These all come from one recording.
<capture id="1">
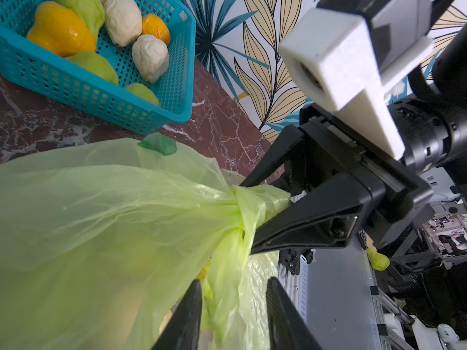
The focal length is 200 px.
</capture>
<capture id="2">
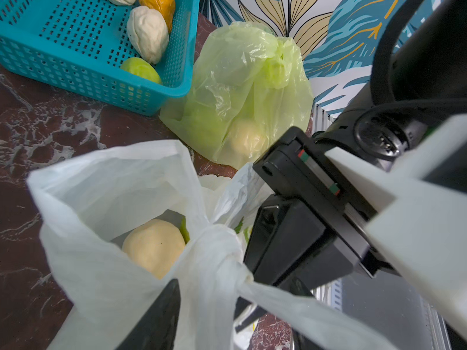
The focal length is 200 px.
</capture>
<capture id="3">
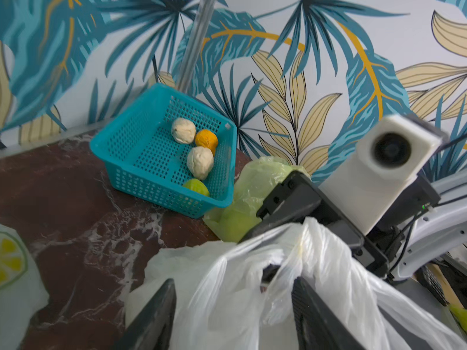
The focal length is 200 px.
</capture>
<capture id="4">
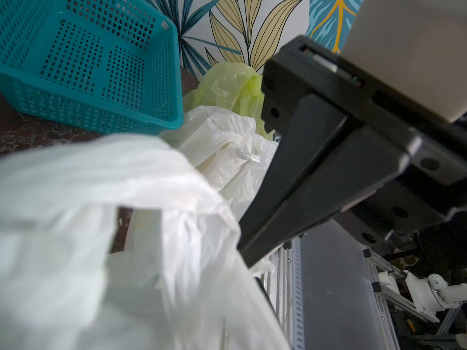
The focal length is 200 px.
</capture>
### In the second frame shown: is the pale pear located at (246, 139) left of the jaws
no

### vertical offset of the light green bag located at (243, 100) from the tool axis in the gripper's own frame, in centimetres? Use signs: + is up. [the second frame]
4.5

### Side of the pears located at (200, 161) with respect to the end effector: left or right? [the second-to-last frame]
left

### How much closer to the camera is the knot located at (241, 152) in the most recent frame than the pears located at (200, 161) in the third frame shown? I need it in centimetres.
16.0

